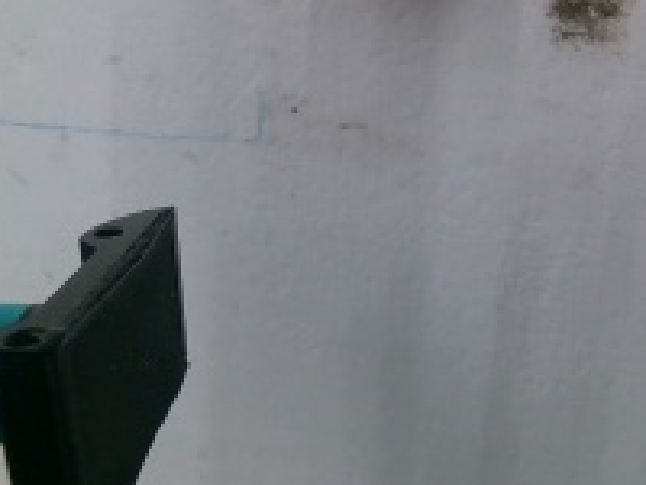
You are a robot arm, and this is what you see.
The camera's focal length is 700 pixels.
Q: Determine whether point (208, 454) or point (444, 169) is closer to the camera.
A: Point (444, 169).
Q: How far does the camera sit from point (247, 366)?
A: Approx. 19.6cm.
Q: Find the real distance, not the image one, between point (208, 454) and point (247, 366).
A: Approx. 3.1cm.
